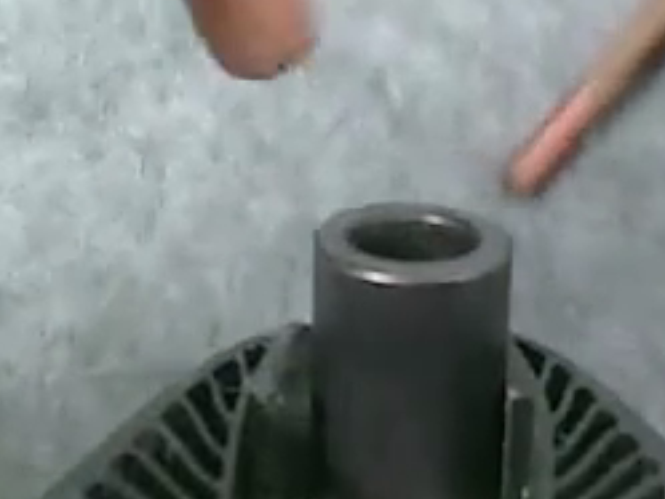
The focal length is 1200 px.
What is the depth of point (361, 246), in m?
0.130
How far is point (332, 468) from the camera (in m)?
0.122
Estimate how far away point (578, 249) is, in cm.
26.4
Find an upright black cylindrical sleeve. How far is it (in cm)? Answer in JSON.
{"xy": [409, 409], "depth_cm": 11.8}
